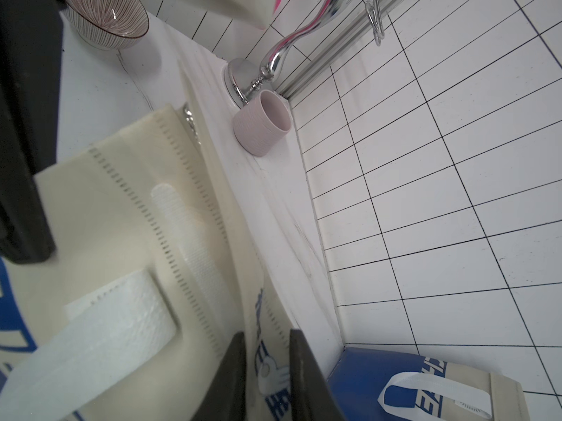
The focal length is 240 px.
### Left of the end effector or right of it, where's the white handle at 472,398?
The answer is right.

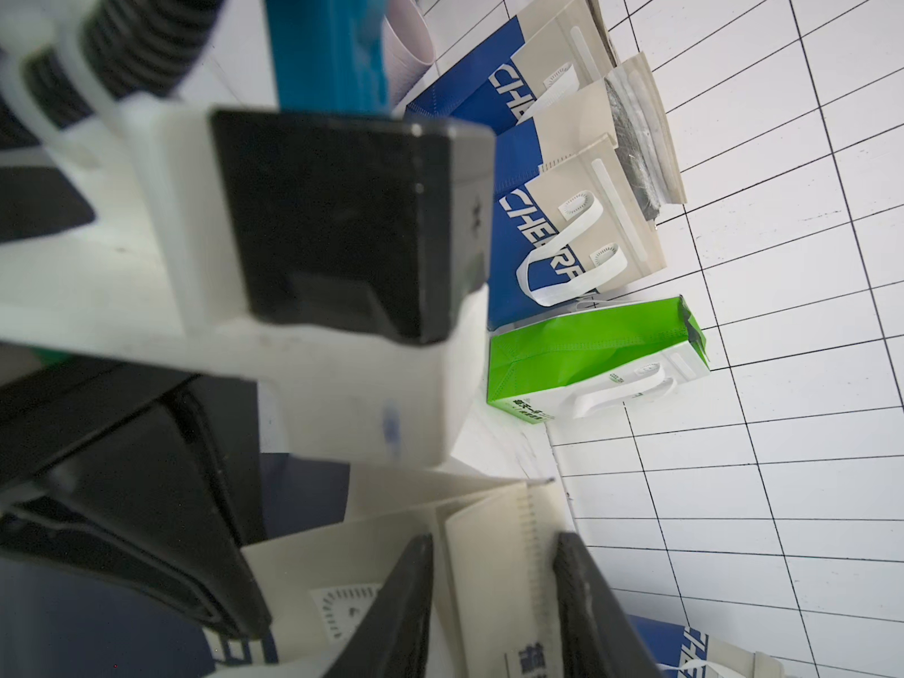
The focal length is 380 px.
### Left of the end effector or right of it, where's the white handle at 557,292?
The answer is right.

